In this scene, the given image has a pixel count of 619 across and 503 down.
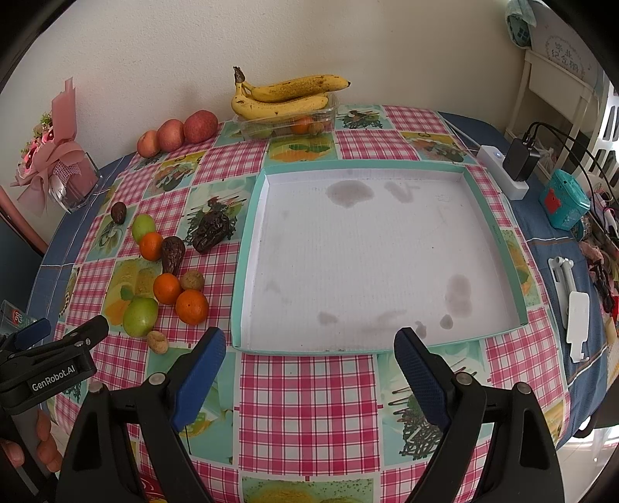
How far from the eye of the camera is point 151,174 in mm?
378

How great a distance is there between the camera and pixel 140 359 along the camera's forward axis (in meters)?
0.205

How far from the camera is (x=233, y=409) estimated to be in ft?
0.582

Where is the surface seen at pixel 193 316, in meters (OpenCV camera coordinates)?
(-0.110, 0.049, 0.206)

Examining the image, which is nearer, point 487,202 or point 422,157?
point 487,202

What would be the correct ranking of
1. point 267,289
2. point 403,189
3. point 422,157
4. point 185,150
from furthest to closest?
point 185,150, point 422,157, point 403,189, point 267,289

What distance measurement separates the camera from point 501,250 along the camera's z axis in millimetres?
201

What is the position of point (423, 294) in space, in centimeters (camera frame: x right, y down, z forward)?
(11.2, 2.8, 21.1)

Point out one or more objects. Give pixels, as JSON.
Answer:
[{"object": "charger", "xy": [521, 160]}]

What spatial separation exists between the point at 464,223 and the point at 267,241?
0.241 metres

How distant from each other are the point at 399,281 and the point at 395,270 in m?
0.012

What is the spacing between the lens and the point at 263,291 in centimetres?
23.2

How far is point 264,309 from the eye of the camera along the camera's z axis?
0.223 metres

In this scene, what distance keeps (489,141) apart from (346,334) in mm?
509

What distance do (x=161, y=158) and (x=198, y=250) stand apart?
34.0cm

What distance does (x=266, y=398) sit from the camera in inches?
7.14

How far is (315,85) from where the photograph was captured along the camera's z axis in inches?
12.60

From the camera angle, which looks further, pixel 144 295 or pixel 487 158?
pixel 487 158
